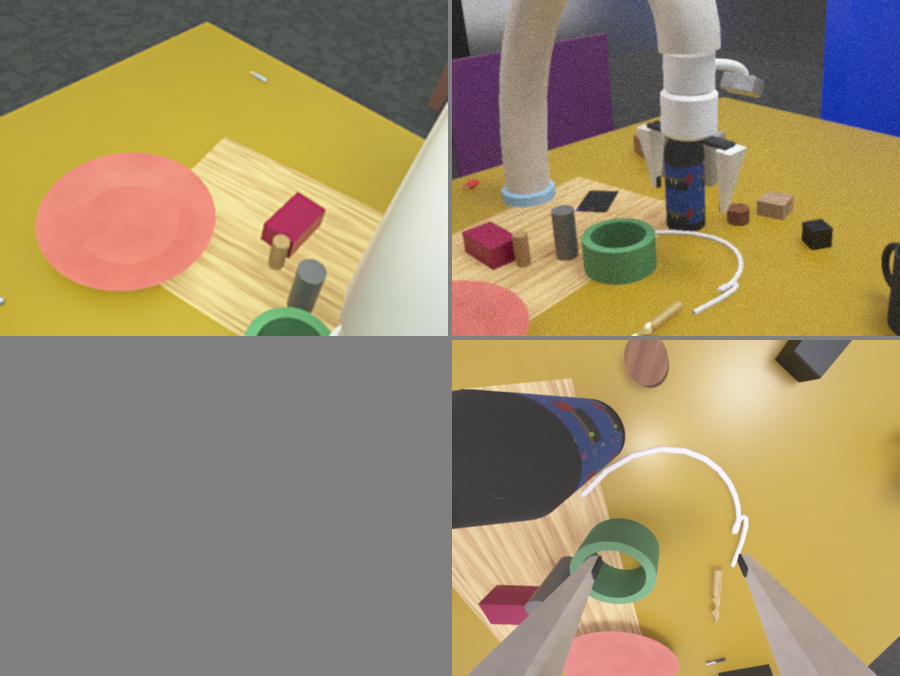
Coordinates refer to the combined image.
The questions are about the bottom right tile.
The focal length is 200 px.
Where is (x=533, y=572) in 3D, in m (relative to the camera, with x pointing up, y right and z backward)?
(-0.097, -0.212, -0.292)

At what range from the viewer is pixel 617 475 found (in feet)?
0.732

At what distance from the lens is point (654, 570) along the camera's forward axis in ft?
0.739

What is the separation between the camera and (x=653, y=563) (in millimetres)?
223

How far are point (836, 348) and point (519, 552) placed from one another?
1.325 feet

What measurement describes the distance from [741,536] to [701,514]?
0.202ft

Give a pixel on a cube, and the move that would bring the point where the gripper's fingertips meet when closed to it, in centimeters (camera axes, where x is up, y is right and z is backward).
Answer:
[809, 357], offset (15.3, 10.5, 0.8)

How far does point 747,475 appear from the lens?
0.223 meters

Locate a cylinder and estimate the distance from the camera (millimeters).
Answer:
(647, 361), 156 millimeters

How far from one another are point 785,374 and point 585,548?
260mm

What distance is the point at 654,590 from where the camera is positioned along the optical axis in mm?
310

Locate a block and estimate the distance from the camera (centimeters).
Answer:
[507,604], 27.6 centimeters

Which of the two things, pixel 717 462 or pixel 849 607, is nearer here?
pixel 717 462

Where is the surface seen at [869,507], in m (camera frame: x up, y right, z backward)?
(0.001, 0.239, -0.242)

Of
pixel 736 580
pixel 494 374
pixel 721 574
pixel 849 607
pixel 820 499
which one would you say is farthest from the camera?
pixel 849 607

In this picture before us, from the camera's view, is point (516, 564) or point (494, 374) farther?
point (516, 564)

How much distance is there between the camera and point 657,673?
0.408 meters

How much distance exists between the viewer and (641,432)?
20.2cm

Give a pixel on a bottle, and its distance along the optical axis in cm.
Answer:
(525, 452), 7.7 cm

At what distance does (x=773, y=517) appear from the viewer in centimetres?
24.9

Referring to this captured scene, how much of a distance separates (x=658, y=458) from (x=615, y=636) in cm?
33.6
